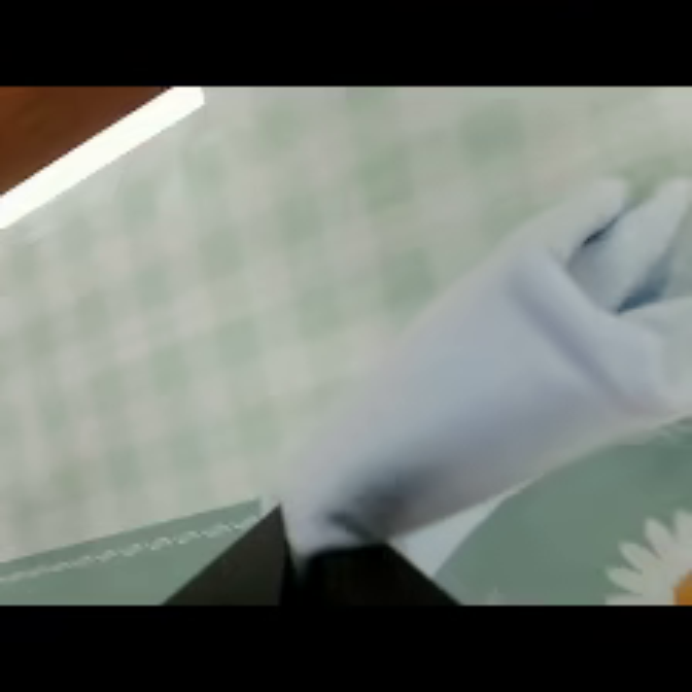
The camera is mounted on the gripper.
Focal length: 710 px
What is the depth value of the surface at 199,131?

Estimated at 63.0 cm.

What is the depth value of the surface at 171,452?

Estimated at 67.1 cm.

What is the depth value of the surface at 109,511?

Estimated at 71.3 cm.

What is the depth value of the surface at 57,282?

Estimated at 73.5 cm.

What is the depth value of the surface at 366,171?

Estimated at 55.5 cm.

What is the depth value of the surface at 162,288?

Estimated at 66.5 cm.

